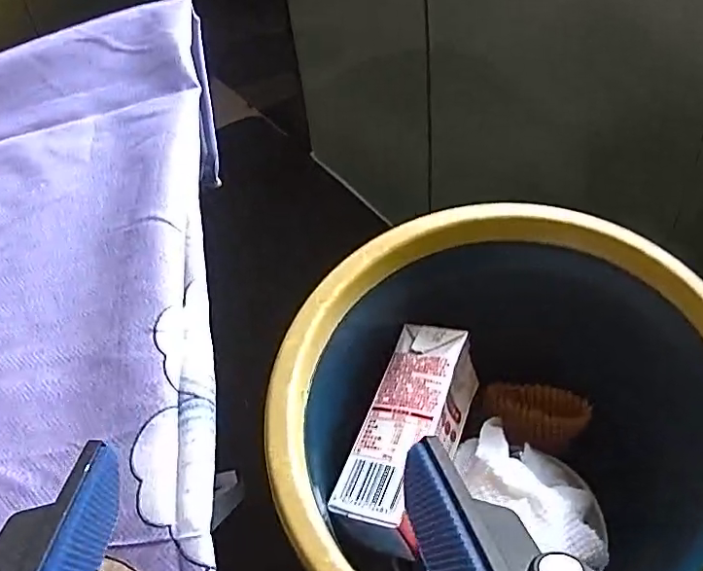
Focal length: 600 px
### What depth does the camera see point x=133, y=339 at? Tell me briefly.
The camera sees point x=133, y=339 at a depth of 20.7 cm.

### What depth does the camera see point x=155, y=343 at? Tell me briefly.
The camera sees point x=155, y=343 at a depth of 20.2 cm.

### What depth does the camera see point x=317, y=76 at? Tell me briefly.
The camera sees point x=317, y=76 at a depth of 112.2 cm.

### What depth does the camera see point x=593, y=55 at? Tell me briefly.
The camera sees point x=593, y=55 at a depth of 55.4 cm.

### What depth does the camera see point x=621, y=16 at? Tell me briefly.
The camera sees point x=621, y=16 at a depth of 49.5 cm.

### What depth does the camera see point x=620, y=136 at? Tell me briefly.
The camera sees point x=620, y=136 at a depth of 58.0 cm.

